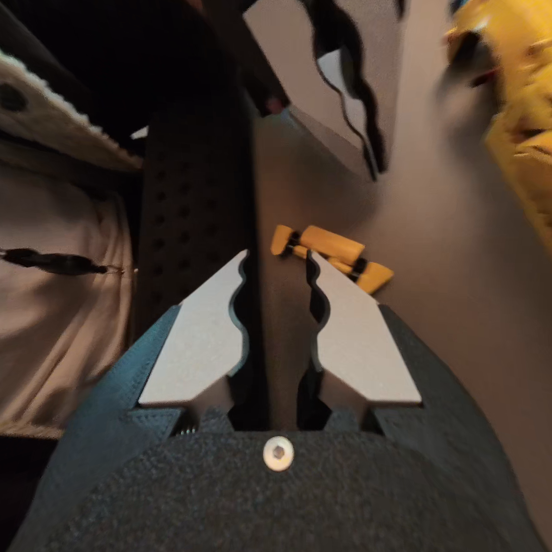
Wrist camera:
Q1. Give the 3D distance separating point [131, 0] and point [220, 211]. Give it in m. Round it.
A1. Roughly 0.17 m.

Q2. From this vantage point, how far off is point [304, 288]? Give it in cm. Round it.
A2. Roughly 17 cm.

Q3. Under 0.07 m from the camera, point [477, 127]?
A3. No.

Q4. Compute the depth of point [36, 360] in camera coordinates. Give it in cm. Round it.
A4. It's about 18 cm away.

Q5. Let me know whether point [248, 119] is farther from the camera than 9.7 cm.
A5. Yes.

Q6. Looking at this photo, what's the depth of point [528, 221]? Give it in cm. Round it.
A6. Maybe 14 cm.

